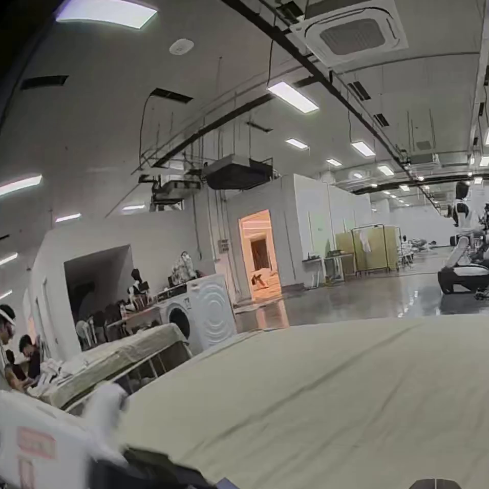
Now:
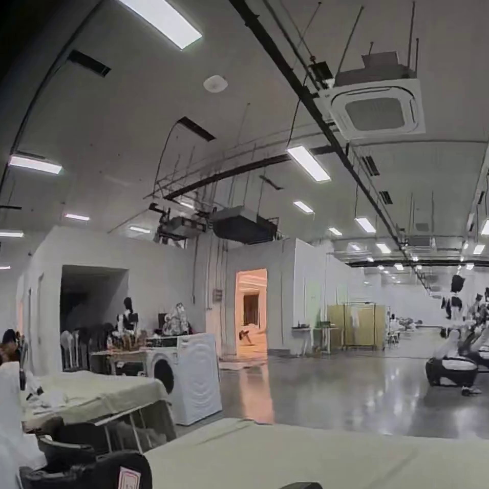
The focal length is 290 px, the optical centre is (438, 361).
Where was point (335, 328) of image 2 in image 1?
[346, 255]
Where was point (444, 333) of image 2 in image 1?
[453, 242]
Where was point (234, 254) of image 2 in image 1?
[233, 203]
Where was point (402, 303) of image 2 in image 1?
[413, 225]
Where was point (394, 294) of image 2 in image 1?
[403, 217]
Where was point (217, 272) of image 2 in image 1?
[219, 223]
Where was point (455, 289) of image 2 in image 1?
[460, 195]
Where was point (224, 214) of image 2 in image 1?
[215, 167]
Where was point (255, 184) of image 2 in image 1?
[242, 131]
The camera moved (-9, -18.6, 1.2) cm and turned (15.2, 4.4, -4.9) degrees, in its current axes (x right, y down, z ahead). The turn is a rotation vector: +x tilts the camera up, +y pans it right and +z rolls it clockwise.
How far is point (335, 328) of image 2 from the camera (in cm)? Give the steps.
Same point in image 1: (346, 255)
Lens distortion: too large to triangulate
Depth ≈ 749.3 cm
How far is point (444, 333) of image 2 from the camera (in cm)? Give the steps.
Same point in image 1: (453, 242)
Lens distortion: too large to triangulate
Depth ≈ 413.6 cm
